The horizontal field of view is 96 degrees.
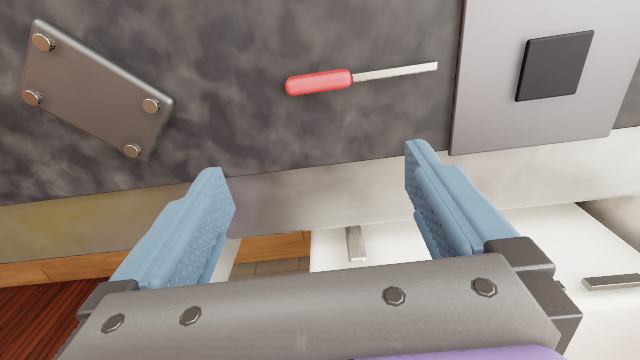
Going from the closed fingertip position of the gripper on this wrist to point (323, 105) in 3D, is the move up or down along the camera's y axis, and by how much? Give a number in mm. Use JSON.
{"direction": "up", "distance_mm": 94}

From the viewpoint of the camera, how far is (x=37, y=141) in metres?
0.397

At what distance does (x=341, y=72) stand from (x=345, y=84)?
0.014m

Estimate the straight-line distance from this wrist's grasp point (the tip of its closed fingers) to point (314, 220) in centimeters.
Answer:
33.1

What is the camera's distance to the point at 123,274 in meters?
0.090

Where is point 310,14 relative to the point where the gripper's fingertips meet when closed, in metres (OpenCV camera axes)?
(-0.008, -0.182, 0.165)

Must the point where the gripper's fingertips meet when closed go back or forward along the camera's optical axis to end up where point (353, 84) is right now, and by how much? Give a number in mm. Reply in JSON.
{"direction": "forward", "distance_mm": 204}

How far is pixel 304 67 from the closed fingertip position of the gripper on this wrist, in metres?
0.236

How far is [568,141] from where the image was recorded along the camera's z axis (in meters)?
0.386

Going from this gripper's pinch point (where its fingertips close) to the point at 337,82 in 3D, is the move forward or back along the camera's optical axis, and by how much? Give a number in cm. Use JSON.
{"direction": "forward", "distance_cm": 18.3}

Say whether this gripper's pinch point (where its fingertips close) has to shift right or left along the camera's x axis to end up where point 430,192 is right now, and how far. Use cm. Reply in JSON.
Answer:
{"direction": "right", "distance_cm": 4.3}

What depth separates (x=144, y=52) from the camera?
1.111 feet

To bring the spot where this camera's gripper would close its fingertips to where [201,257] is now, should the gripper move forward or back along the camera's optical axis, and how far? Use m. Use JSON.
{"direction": "back", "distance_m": 0.035}

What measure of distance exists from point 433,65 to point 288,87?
170mm

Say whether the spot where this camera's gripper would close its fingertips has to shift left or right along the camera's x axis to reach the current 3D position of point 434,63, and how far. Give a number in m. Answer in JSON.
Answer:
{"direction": "right", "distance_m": 0.135}

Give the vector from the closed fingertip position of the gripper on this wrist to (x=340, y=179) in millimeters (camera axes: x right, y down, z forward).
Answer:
(34, 1, 284)

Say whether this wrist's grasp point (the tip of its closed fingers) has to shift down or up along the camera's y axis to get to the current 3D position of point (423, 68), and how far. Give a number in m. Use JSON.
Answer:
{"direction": "up", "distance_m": 0.128}

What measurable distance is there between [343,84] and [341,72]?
1.4cm

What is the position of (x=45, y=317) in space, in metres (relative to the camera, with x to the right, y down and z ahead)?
(-1.512, 0.757, 1.585)

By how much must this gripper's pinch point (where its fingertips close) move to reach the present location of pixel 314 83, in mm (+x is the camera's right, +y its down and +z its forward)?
(-4, -111, 184)
